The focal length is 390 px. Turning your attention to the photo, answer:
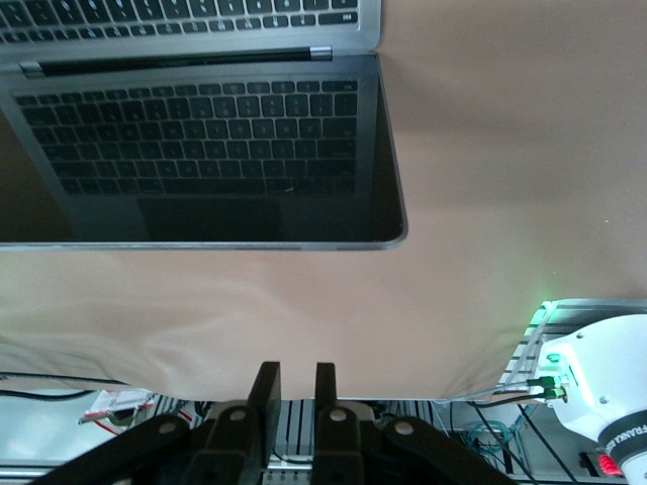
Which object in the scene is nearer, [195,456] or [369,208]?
[195,456]

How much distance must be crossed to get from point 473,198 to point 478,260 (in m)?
0.09

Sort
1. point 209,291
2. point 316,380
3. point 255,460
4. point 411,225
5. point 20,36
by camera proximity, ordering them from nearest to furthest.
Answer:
1. point 255,460
2. point 316,380
3. point 20,36
4. point 411,225
5. point 209,291

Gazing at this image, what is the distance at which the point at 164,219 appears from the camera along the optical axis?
0.532 feet

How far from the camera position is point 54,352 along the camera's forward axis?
23.11 inches

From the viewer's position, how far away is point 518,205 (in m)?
0.37

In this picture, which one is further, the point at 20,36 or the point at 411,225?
the point at 411,225

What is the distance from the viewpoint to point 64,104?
0.838 feet

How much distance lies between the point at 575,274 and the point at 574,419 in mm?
211

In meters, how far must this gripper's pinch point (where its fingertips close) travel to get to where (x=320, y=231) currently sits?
0.07

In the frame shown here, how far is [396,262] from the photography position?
0.43 meters

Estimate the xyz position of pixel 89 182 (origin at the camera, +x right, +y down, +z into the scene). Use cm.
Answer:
(-11.4, -3.0, 18.7)

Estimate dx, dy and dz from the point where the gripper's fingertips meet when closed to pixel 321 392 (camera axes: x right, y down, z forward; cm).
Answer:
(0.9, -0.9, -3.0)

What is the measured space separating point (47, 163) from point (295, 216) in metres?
0.14

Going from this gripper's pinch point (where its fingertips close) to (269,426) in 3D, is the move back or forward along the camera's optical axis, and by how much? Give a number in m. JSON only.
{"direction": "back", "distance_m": 0.024}

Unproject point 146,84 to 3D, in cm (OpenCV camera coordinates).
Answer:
(-12.6, -11.2, 27.2)

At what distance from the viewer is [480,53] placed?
0.921 feet

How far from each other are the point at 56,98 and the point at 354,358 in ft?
1.51

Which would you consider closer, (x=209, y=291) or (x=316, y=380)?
(x=316, y=380)

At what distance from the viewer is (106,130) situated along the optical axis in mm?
225

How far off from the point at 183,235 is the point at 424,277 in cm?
33.8

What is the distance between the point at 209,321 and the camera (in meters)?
0.52

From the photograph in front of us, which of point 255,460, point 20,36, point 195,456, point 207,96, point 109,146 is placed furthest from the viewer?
point 20,36

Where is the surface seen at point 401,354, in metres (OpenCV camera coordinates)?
(0.107, 0.156, 0.553)

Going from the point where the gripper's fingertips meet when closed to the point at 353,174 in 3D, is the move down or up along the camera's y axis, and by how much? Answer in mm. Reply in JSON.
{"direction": "up", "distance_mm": 90}

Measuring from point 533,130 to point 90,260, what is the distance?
47.3 centimetres

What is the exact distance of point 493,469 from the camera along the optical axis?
9.4cm
